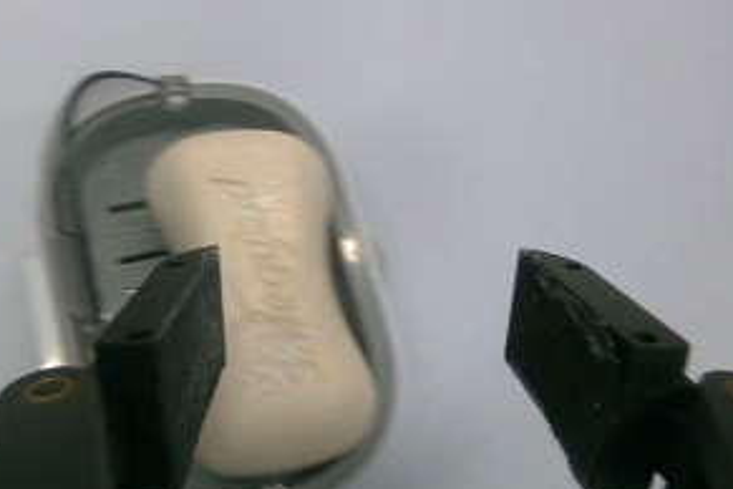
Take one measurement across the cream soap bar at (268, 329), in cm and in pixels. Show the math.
Real span ≈ 9.5 cm
Edge pixels: (231, 133), (295, 469)
Span in the image = √((295 - 231)² + (469 - 133)²) = 342 px
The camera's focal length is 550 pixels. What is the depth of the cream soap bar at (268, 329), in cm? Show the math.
Distance = focal length · real span / span in the image = 550 · 9.5 / 342 = 15.3 cm
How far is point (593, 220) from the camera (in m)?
0.22
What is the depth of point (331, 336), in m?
0.15
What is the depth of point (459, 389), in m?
0.20
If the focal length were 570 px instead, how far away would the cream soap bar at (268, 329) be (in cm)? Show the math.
Distance = focal length · real span / span in the image = 570 · 9.5 / 342 = 15.8 cm
